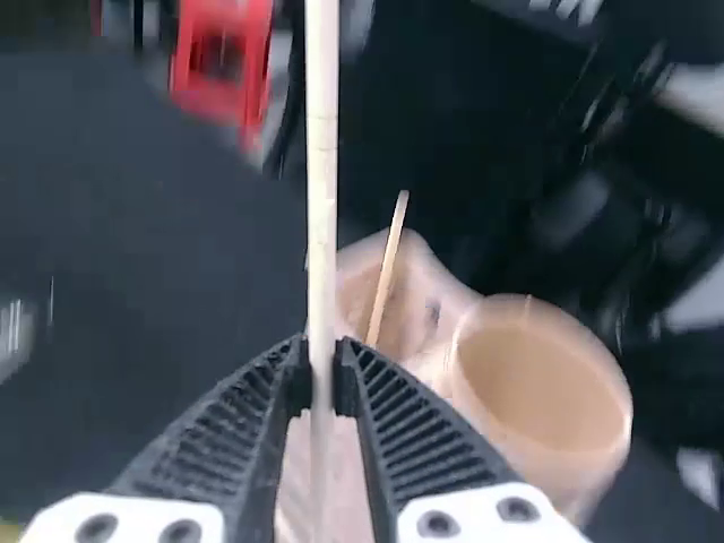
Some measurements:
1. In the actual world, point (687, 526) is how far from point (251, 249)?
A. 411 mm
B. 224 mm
A
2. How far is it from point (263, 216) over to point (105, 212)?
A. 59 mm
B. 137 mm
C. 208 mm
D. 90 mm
B
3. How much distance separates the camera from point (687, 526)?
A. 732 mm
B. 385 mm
B
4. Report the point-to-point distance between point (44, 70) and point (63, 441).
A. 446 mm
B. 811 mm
A
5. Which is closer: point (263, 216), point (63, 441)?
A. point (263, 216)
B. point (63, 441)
B
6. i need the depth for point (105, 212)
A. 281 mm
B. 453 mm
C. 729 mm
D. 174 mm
B
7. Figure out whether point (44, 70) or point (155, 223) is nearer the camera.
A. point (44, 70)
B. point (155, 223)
B
